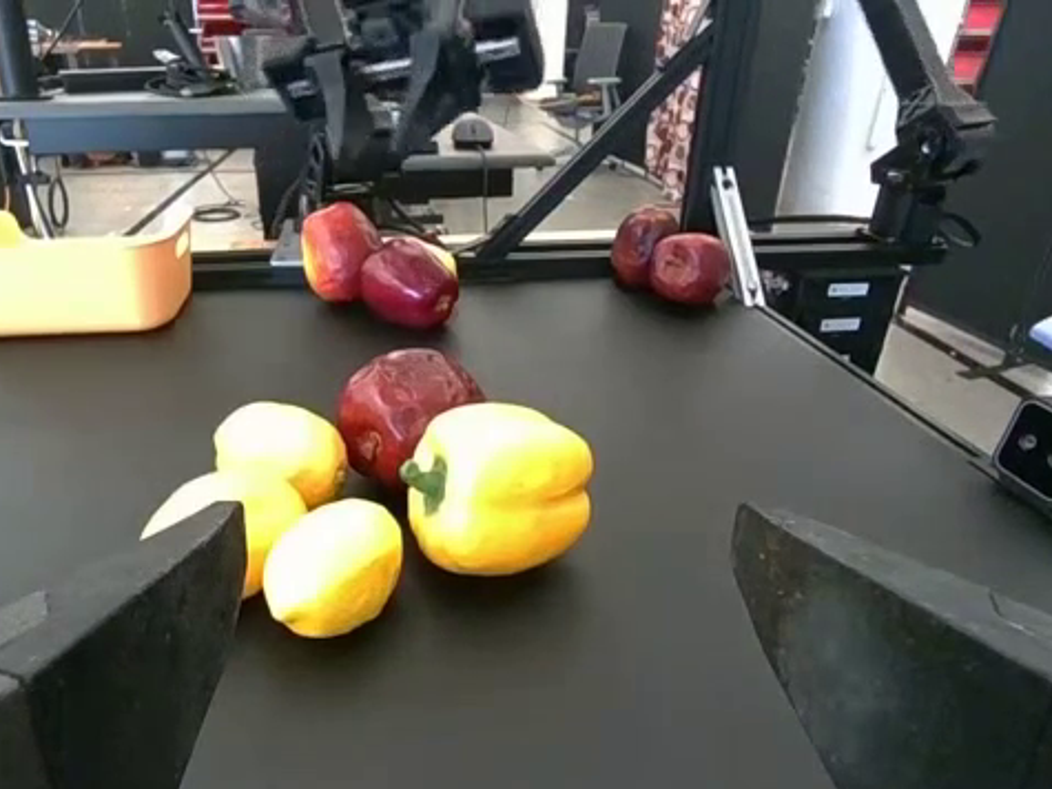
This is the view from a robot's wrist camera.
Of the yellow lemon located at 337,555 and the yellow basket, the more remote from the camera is the yellow basket.
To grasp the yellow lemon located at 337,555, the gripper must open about 2 in.
